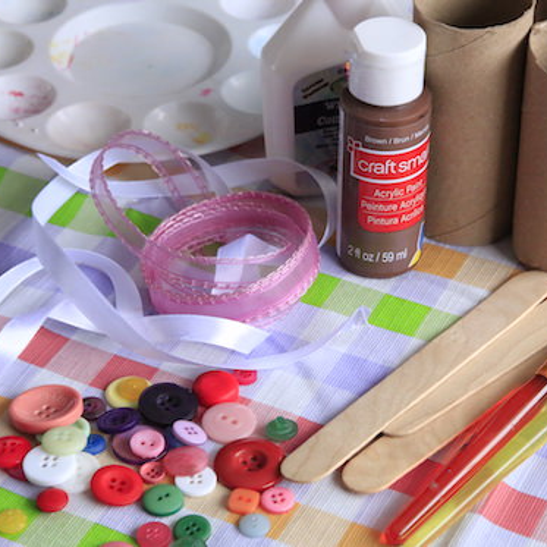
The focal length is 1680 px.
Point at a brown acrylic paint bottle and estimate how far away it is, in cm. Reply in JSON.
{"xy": [383, 150], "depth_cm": 61.8}
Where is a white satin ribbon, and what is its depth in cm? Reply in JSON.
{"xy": [125, 291], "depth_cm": 65.1}
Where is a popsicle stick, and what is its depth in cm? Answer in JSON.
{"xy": [417, 377], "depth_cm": 61.5}
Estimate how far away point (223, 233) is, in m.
0.675
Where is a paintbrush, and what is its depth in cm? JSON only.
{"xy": [540, 386], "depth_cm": 60.0}
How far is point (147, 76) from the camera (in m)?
0.761
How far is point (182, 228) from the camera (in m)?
0.670
